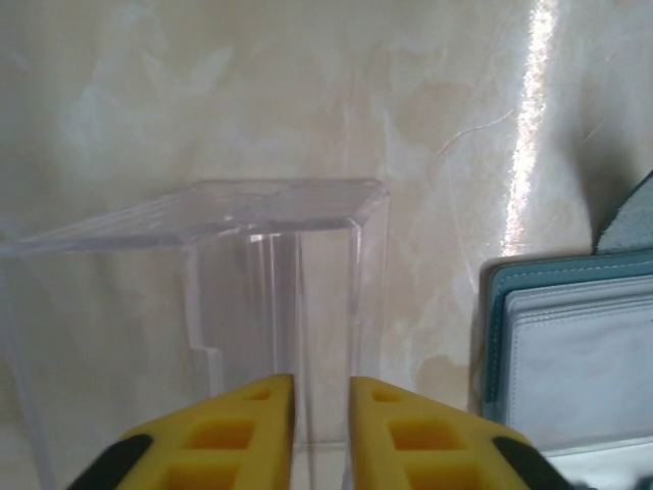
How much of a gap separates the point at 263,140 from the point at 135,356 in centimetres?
8.9

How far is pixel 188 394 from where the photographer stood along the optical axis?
0.490 ft

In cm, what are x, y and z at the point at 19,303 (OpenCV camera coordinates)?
(-10.1, 1.9, 13.4)

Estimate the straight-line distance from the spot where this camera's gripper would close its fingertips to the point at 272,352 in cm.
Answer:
5.6

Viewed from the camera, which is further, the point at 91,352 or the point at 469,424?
the point at 91,352

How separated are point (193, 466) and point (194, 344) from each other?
9.0cm

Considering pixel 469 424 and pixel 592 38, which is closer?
pixel 469 424

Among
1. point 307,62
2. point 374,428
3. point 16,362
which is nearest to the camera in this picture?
point 374,428

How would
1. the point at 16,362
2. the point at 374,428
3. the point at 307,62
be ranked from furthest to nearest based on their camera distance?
1. the point at 16,362
2. the point at 307,62
3. the point at 374,428

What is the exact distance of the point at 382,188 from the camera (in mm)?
132

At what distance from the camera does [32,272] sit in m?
0.131

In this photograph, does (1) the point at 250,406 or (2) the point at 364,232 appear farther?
(2) the point at 364,232

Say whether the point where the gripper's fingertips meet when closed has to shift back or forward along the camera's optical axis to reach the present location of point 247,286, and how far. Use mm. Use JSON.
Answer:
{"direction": "forward", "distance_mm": 44}

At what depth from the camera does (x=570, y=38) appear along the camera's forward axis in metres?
0.122

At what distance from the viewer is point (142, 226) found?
125 millimetres

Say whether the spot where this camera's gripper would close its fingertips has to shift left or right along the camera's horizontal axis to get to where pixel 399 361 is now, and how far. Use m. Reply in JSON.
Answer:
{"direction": "right", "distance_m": 0.029}

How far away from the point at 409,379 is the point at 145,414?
102 millimetres

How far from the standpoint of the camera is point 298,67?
119mm

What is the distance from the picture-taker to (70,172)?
0.123 meters

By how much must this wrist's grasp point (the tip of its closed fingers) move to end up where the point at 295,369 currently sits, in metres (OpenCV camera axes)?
(-0.010, 0.011, 0.056)

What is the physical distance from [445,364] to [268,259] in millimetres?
80

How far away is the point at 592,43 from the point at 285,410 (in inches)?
5.50

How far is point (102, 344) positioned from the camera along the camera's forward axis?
141 millimetres

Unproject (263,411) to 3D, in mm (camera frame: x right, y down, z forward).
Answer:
(-10, 29, 72)

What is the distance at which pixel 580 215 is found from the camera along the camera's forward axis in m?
0.140

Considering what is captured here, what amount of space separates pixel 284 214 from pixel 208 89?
0.043 meters

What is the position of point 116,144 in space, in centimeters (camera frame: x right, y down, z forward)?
(-6.2, -3.2, 12.1)
